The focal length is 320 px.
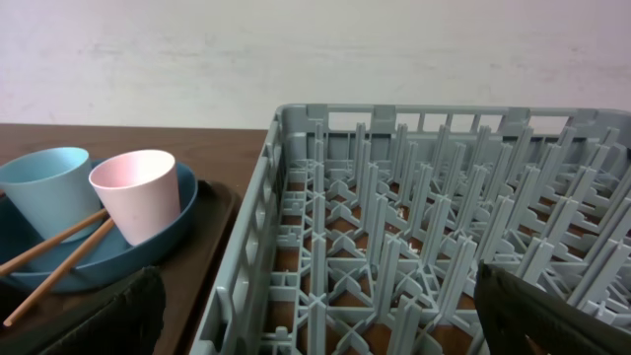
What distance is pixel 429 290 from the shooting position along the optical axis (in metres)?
0.279

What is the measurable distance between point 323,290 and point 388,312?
5.6 centimetres

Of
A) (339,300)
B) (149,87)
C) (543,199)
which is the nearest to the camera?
(339,300)

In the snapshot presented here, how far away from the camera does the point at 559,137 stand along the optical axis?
1.385 ft

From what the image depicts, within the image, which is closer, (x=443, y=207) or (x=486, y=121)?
(x=443, y=207)

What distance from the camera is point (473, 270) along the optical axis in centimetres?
29.4

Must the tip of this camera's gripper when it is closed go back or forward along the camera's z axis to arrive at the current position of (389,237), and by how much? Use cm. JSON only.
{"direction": "forward", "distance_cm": 13.5}

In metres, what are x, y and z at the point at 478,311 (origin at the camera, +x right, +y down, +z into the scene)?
(0.049, 0.040, 0.094)

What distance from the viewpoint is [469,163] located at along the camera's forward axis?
43.4cm

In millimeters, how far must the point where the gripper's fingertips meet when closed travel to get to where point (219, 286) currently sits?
102

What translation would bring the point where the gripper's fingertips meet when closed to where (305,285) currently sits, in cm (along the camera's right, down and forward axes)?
(-0.6, 6.4, 19.5)

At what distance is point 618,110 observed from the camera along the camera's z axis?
16.15 inches

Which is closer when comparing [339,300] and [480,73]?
[339,300]

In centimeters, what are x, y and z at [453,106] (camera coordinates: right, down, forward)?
(18.9, -9.3, 42.9)

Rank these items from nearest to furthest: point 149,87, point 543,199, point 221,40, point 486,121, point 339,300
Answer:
point 339,300 → point 543,199 → point 486,121 → point 221,40 → point 149,87

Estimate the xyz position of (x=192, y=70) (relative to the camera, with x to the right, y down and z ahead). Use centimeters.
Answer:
(-21.2, -18.7, 56.5)

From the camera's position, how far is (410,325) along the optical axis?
9.16 inches

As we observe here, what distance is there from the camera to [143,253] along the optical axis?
11.04 inches

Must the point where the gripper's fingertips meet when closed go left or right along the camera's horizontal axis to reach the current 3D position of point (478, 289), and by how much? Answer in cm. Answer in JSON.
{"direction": "right", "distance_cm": 4.9}

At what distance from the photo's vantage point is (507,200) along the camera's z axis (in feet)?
0.903

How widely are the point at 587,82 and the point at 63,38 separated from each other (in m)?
0.901

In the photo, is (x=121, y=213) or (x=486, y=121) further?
(x=486, y=121)

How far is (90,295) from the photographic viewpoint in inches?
11.00

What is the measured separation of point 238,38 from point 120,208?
1.177 feet

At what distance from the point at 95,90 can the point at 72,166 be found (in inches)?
13.10

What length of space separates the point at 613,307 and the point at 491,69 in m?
0.399

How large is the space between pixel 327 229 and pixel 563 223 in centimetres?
22.0
